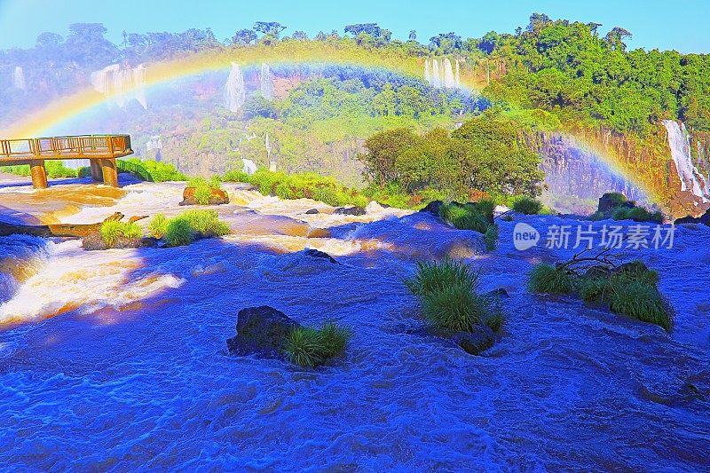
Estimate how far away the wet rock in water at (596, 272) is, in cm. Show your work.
Opposite edges: (584, 274), (611, 273)
True span ≈ 37.5 cm
Apparent span = √((611 - 584)² + (274 - 273)²) = 27 px
Focal length ≈ 590 px
Depth = focal length · true span / apparent span = 590 · 37.5 / 27 = 819.4 cm
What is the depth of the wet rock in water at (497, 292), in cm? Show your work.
Opposite edges: (487, 292), (508, 292)
True span ≈ 27.8 cm
Apparent span = 508 - 487 = 21 px
Depth = focal length · true span / apparent span = 590 · 27.8 / 21 = 781.0 cm
